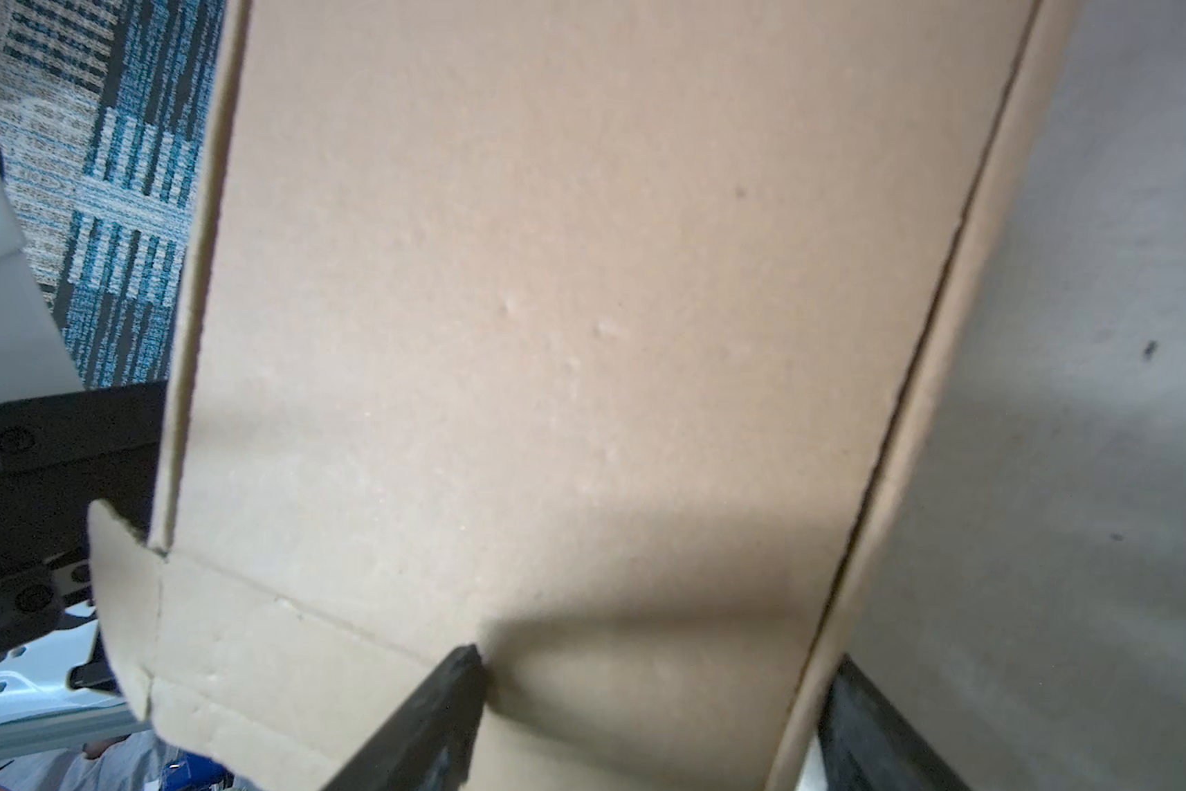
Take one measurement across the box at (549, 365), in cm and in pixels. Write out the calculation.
Physical span ~ 14.7 cm
Endpoints: (187, 265), (911, 465)
Span in pixels = sqrt((911 - 187)**2 + (465 - 265)**2) = 751 px
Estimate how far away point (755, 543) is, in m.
0.082
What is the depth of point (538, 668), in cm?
9.4
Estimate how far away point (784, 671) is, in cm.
8.4
